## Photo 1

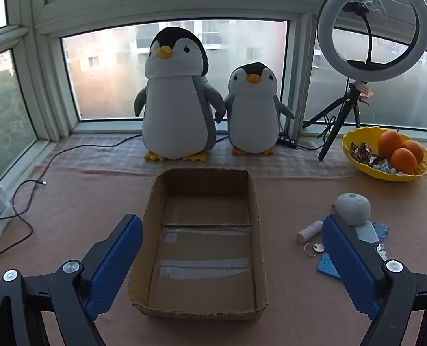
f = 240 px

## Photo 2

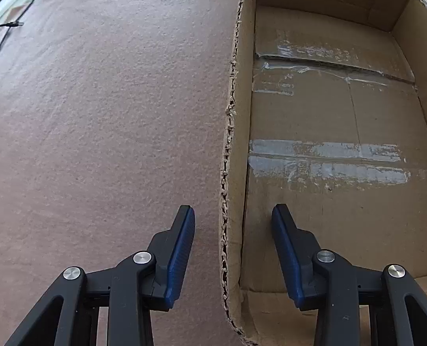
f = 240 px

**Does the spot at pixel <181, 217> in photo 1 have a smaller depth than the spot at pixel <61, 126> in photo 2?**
no

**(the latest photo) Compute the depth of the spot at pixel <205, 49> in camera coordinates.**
18 centimeters

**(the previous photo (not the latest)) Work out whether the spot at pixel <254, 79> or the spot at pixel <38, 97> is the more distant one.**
the spot at pixel <38, 97>

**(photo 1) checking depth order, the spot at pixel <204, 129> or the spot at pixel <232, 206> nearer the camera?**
the spot at pixel <232, 206>

